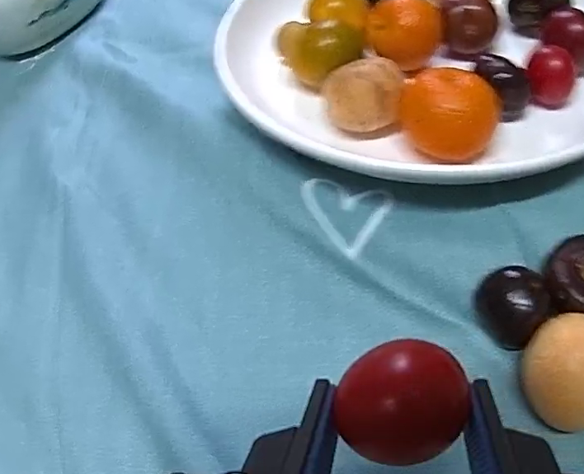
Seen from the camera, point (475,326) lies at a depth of 19.7 centimetres.
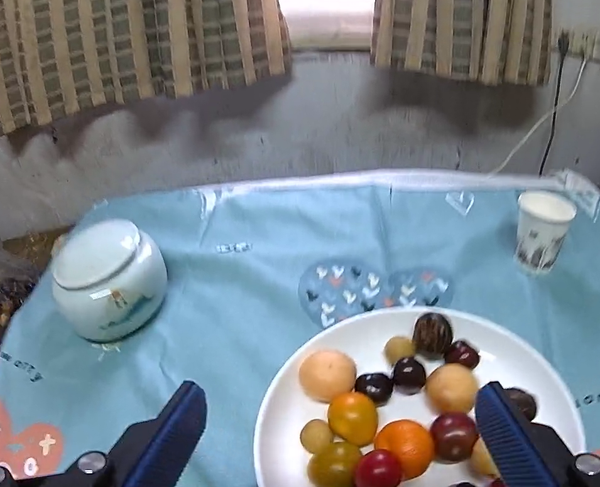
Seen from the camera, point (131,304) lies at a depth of 35.7 centimetres.
